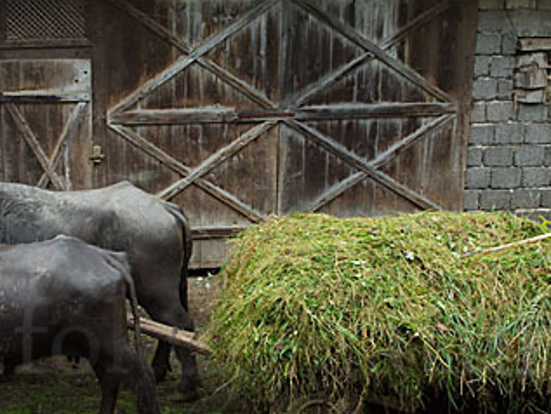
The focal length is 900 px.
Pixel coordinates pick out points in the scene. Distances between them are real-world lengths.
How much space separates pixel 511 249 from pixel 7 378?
3.72 metres

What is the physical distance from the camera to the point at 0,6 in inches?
311

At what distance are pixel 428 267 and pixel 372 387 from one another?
0.80 metres

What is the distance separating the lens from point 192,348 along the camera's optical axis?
587 cm

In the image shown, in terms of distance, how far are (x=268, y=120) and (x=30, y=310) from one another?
3.76 metres

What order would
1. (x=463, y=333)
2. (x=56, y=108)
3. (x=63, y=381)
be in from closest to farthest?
(x=463, y=333), (x=63, y=381), (x=56, y=108)

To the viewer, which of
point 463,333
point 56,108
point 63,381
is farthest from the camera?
point 56,108

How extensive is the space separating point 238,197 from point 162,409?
2.96 m

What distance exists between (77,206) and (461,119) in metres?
4.20

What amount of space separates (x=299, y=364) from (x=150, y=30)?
13.7 feet

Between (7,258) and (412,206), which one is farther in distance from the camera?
(412,206)

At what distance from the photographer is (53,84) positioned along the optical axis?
26.7 ft

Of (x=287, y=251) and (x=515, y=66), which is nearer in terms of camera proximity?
(x=287, y=251)

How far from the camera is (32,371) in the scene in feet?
22.2

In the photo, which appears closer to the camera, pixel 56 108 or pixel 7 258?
pixel 7 258

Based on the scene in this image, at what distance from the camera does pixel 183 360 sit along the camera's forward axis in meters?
6.34

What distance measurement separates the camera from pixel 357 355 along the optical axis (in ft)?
16.6

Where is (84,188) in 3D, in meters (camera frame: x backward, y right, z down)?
(-8.36, -1.79, -0.17)

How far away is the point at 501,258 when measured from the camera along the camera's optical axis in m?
5.62

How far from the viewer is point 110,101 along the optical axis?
8251 millimetres

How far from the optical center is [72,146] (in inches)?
325

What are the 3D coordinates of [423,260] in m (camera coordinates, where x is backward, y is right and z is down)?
(-5.55, 0.89, 0.32)

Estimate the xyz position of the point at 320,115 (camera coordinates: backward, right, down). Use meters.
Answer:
(-8.64, 0.43, -0.87)
